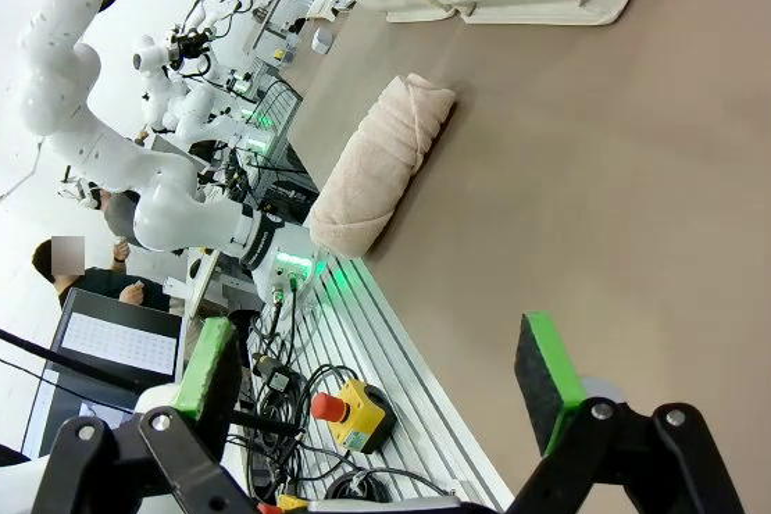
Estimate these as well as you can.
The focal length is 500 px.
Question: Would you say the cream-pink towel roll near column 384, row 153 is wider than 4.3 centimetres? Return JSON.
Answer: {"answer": true}

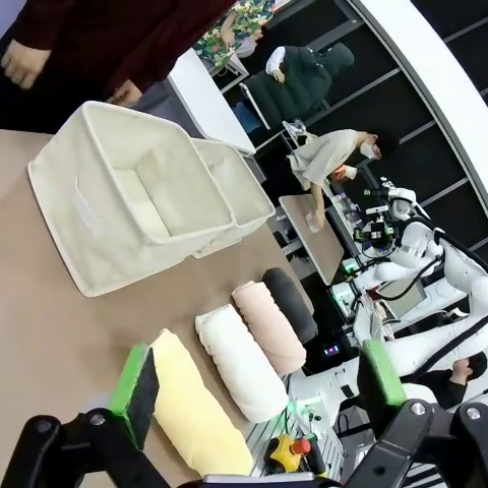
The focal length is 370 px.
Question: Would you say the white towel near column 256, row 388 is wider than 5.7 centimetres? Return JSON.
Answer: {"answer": true}

